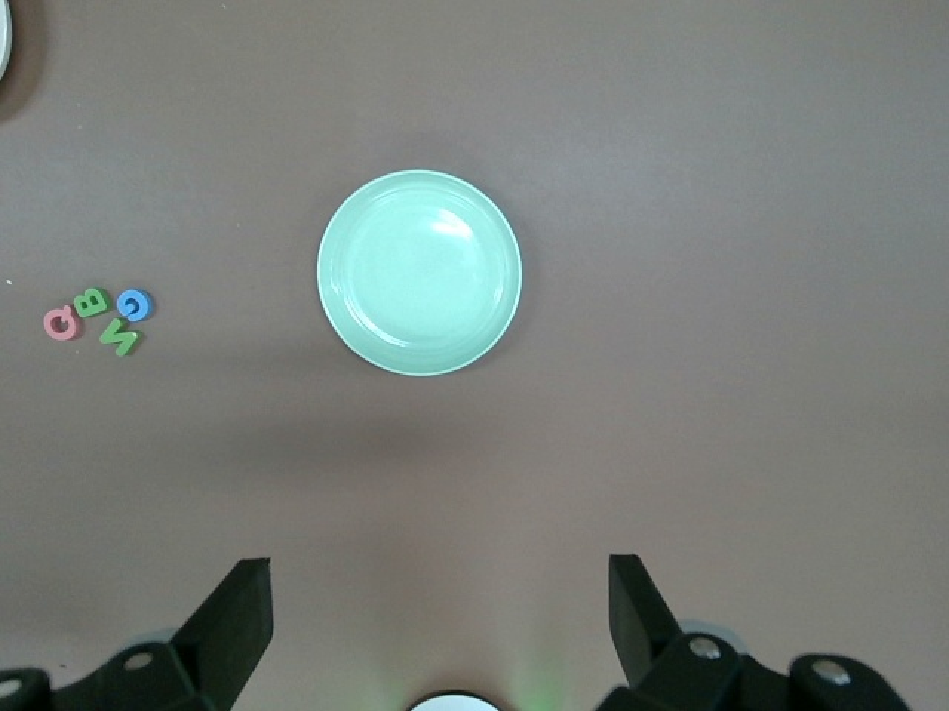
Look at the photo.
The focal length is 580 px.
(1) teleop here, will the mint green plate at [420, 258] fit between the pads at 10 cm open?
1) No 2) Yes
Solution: 1
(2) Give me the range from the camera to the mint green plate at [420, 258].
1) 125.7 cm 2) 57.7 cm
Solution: 2
